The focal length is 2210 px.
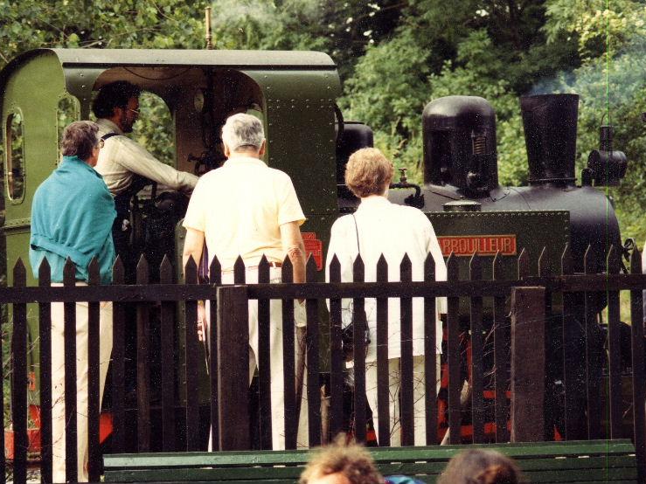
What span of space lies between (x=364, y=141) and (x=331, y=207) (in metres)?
2.73

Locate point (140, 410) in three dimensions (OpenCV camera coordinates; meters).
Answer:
(-0.79, 0.73, 9.54)

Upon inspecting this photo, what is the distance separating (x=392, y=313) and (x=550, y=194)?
538 cm

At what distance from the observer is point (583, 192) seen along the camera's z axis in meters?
15.6

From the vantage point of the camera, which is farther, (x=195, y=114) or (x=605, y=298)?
(x=195, y=114)

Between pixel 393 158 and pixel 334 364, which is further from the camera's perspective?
pixel 393 158

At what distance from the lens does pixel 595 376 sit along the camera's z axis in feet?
32.5

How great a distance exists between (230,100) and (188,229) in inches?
161

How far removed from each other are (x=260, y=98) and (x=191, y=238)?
3368 millimetres

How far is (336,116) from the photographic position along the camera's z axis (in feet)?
44.1

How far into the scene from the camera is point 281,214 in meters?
10.4

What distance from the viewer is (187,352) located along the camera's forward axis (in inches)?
371

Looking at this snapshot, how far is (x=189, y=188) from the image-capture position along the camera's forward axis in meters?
12.2

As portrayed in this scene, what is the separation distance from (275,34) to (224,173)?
31434mm

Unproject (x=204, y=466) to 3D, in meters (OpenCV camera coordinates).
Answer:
(-0.44, 0.83, 8.19)

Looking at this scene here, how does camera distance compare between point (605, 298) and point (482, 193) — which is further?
point (482, 193)

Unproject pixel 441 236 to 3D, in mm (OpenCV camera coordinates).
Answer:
(719, -34, 13370)

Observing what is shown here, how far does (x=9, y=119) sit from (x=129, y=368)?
1.79m

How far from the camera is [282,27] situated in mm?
41685

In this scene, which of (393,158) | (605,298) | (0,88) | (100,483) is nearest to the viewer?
(100,483)

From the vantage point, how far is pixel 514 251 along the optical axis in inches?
547

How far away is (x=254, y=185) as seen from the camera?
34.1ft

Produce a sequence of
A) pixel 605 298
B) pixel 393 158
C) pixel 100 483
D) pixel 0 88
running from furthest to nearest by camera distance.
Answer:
pixel 393 158 → pixel 0 88 → pixel 605 298 → pixel 100 483
